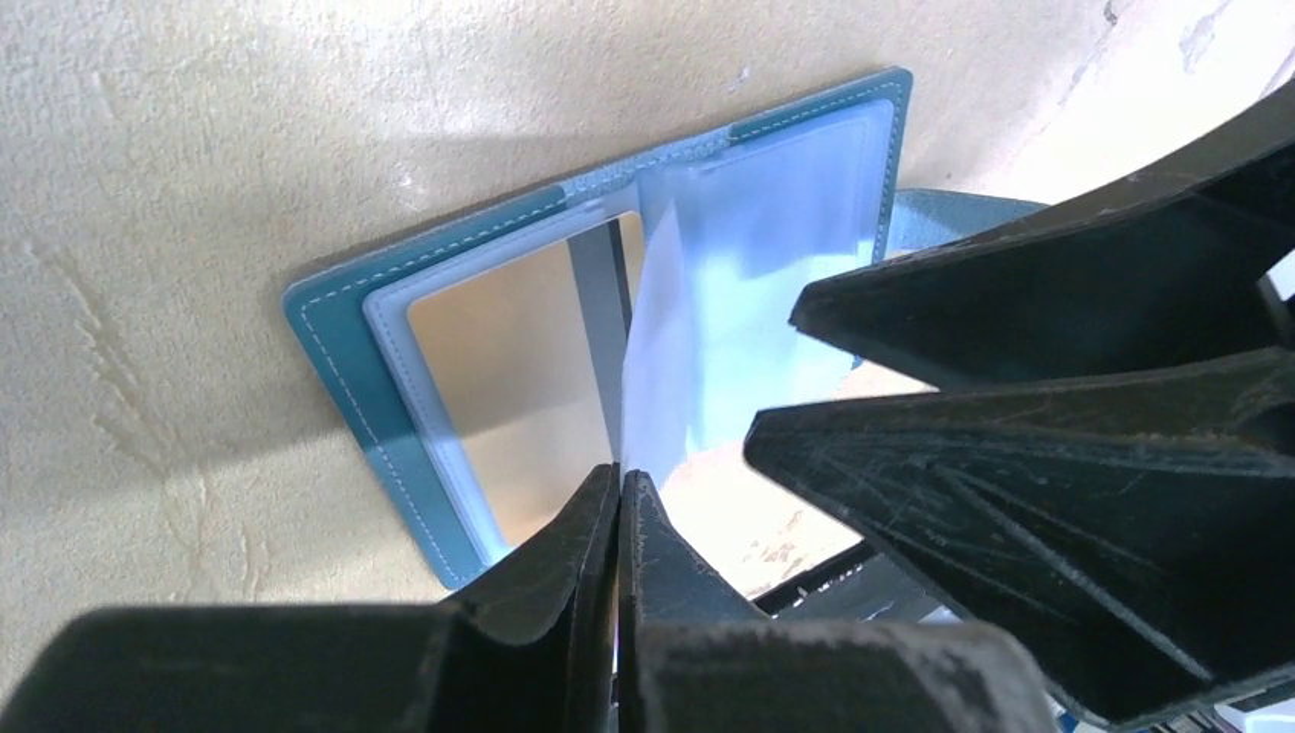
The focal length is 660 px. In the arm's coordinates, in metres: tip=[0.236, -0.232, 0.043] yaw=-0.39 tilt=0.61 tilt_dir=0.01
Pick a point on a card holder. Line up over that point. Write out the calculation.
Card holder: pixel (758, 197)
Spot straight below the gripper: (555, 400)
Gap right in the picture ≈ 0.056 m
Gap up in the picture ≈ 0.047 m
Picture right, in the arm's axes = (cos(yaw), sin(yaw)) = (cos(-0.39), sin(-0.39)) = (0.925, -0.380)
Picture up, in the arm's axes = (-sin(yaw), cos(yaw)) = (0.380, 0.925)
Move = gap right × picture right + gap up × picture up = 0.056 × (0.925, -0.380) + 0.047 × (0.380, 0.925) = (0.070, 0.022) m
New position = tip + move = (0.236, -0.232) + (0.070, 0.022) = (0.306, -0.210) m
Length of the move = √(0.070² + 0.022²) = 0.073 m
Lined up already (within 0.02 m)? 0.073 ≥ 0.02, so no
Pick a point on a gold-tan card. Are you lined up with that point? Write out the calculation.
Gold-tan card: pixel (497, 327)
Spot straight below the gripper: (555, 400)
Gap right in the picture ≈ -0.012 m
Gap up in the picture ≈ 0.027 m
Picture right, in the arm's axes = (cos(yaw), sin(yaw)) = (cos(-0.39), sin(-0.39)) = (0.925, -0.380)
Picture up, in the arm's axes = (-sin(yaw), cos(yaw)) = (0.380, 0.925)
Move = gap right × picture right + gap up × picture up = -0.012 × (0.925, -0.380) + 0.027 × (0.380, 0.925) = (-0.001, 0.030) m
New position = tip + move = (0.236, -0.232) + (-0.001, 0.030) = (0.235, -0.202) m
Length of the move = √((-0.001)² + 0.030²) = 0.030 m
Lined up (within 0.02 m)? 0.030 ≥ 0.02, so no
